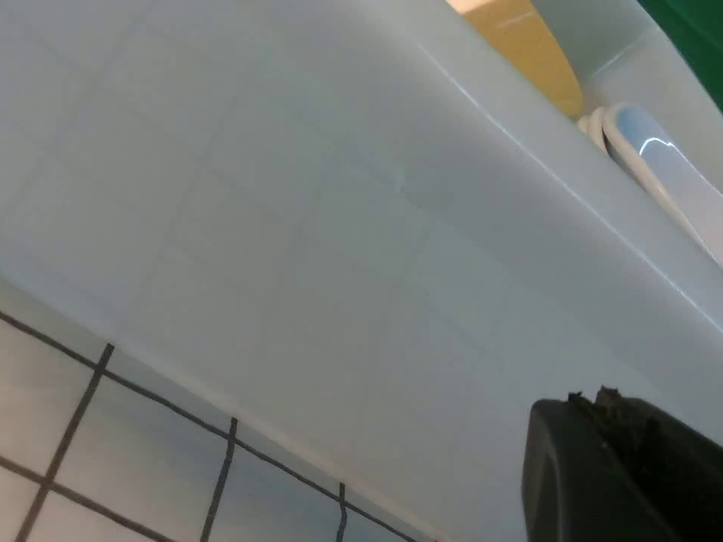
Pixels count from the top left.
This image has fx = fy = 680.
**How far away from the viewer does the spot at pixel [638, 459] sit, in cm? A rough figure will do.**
10 centimeters

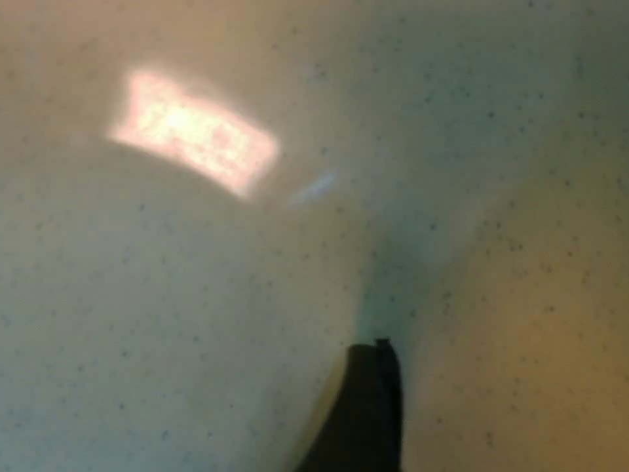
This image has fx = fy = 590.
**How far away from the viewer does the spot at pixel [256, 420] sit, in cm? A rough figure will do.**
12 centimeters

